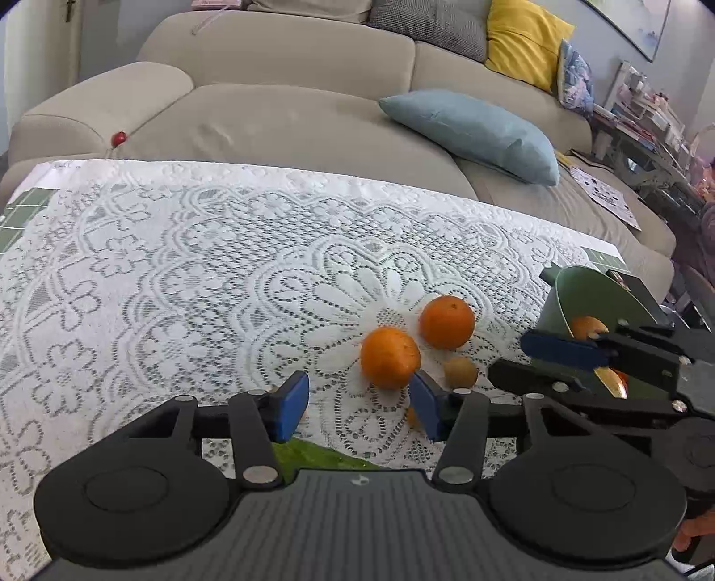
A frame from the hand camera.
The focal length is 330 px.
Question: Locate a round orange tangerine with one point. Don't guess: give "N/A" if it isn't shown.
Answer: (390, 356)

Question: When you look at this picture and think about how far things are from the camera, which would you say is nearer, the spot at pixel (187, 78) or the small tan-brown round fruit at (460, 371)? Don't guess: give "N/A" if it isn't shown.
Answer: the small tan-brown round fruit at (460, 371)

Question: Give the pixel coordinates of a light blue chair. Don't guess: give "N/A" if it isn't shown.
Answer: N/A

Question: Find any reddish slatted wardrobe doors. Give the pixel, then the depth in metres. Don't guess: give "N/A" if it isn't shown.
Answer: N/A

Question: Figure out whether the spot at pixel (345, 22) or the bowl is nearer the camera. Don't guess: give "N/A" if it isn't shown.
Answer: the bowl

